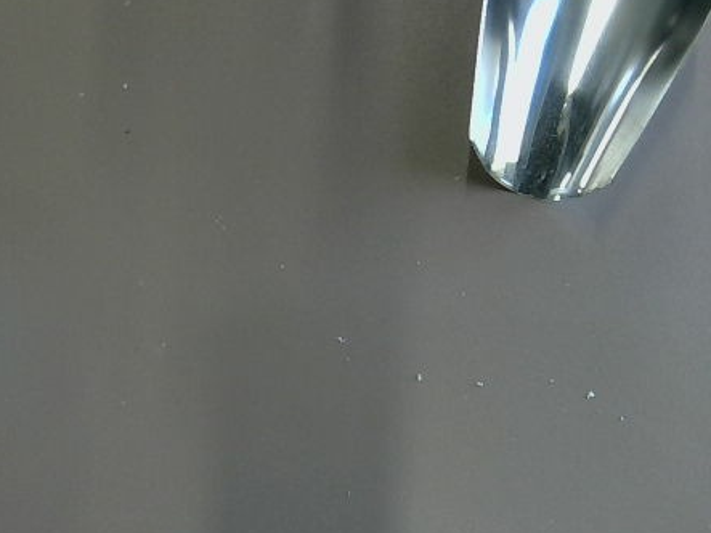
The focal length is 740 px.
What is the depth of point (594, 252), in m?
0.347
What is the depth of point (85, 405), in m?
0.375
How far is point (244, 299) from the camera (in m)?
0.366
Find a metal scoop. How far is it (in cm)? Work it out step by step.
Location: (594, 39)
Opposite edges: (478, 43), (680, 68)
Size in the image = sqrt((680 - 478)^2 + (68 - 43)^2) = 204 px
Physical size ≈ 8.8 cm
Depth = focal length * physical size / size in the image = 740 * 8.8 / 204 = 31.9 cm
